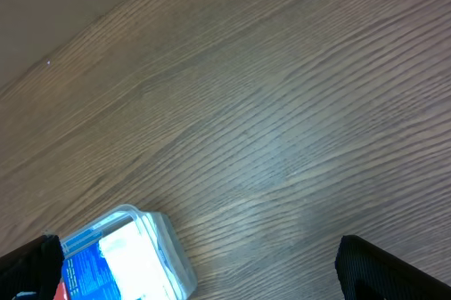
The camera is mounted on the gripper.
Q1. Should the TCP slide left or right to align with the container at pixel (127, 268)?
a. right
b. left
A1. b

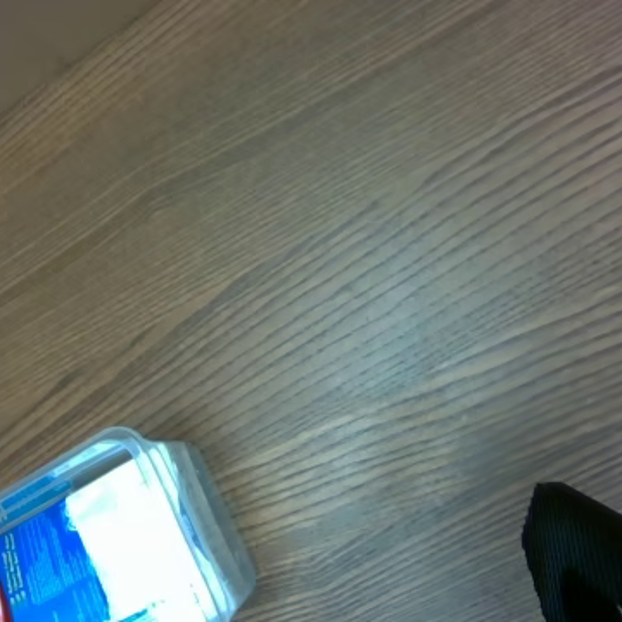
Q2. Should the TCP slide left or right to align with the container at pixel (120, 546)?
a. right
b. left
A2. b

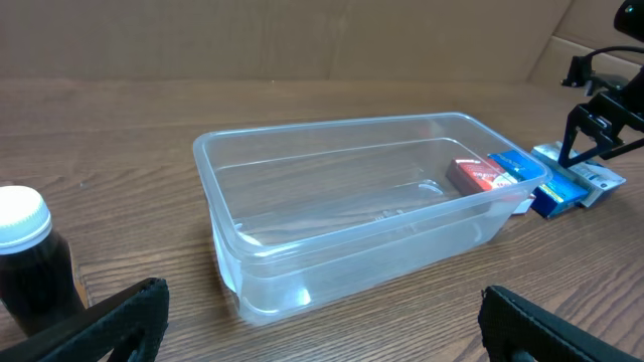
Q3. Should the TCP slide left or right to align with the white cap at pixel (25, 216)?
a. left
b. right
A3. a

